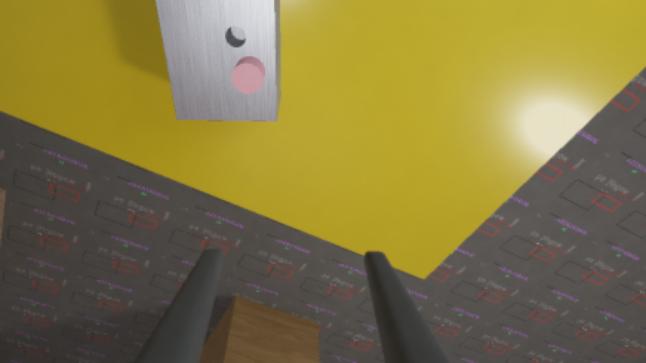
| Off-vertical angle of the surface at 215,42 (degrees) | 90 |
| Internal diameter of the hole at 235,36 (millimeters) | 17 |
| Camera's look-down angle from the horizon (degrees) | 55 |
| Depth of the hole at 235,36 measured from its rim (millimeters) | 27 |
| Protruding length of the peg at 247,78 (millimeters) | 20 |
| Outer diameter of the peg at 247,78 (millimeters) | 25 |
